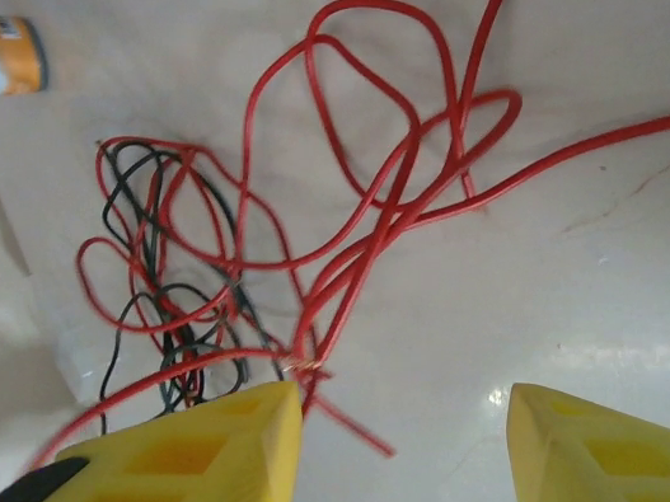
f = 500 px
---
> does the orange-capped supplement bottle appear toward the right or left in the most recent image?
left
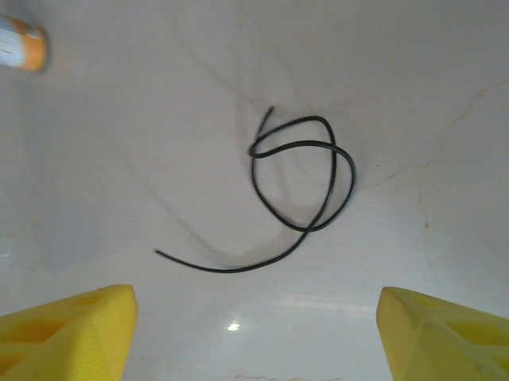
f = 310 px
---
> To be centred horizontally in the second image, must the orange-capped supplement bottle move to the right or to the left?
right
